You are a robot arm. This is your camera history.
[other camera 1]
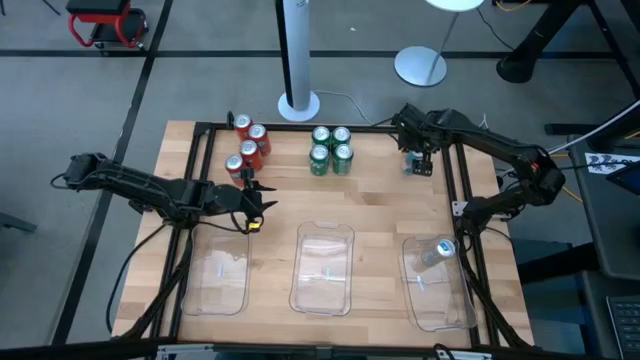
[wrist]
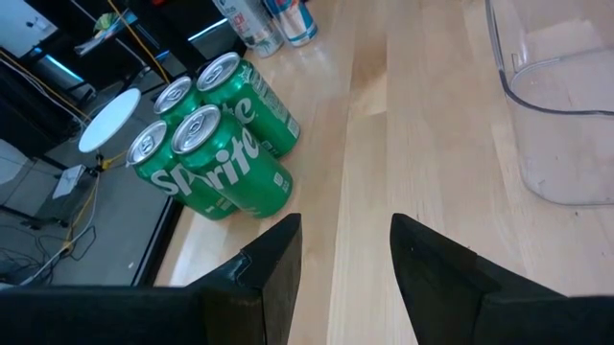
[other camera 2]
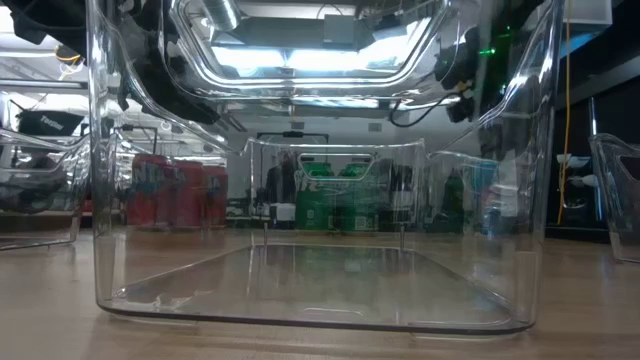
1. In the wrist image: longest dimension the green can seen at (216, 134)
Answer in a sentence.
It comes to about 0.128 m.
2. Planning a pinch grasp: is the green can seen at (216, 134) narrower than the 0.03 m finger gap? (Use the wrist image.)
no
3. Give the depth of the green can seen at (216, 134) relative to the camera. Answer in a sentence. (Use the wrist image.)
I'd estimate 0.263 m.
